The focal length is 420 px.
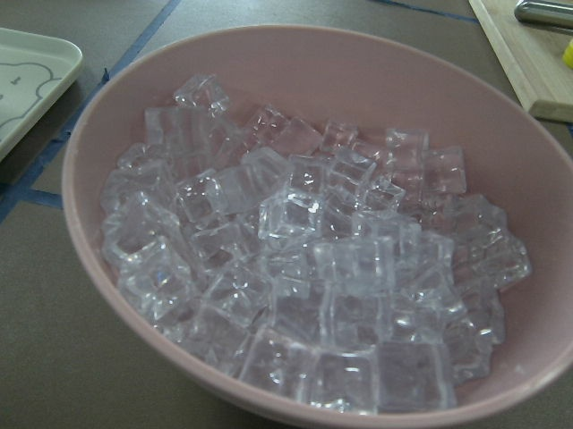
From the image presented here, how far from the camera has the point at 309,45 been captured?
0.228 metres

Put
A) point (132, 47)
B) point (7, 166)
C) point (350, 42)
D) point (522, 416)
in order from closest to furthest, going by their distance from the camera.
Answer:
point (522, 416)
point (350, 42)
point (7, 166)
point (132, 47)

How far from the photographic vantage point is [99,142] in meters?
0.159

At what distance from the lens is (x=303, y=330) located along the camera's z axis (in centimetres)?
14.5

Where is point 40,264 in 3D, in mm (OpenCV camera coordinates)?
(-130, 25, 219)

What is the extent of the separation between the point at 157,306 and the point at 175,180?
0.231ft

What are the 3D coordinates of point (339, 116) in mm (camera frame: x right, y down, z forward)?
(31, -60, 247)

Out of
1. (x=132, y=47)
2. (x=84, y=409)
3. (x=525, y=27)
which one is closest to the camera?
(x=84, y=409)

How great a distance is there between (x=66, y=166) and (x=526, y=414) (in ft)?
0.751

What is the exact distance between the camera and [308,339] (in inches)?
5.67

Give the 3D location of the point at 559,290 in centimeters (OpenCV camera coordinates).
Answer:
(10.5, 2.9, 16.0)

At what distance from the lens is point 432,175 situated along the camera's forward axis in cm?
22.3

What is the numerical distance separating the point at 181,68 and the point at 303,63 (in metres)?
0.070

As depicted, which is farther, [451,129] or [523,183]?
[451,129]

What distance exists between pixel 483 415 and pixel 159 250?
4.35 inches

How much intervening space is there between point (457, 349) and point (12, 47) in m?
0.386

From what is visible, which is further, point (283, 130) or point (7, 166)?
point (7, 166)

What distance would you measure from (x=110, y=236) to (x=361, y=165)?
127mm

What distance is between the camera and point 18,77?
31.3cm

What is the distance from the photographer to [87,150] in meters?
0.150

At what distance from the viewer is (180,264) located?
0.486 feet

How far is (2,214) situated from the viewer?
0.775ft

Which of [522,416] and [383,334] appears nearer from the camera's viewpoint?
[383,334]
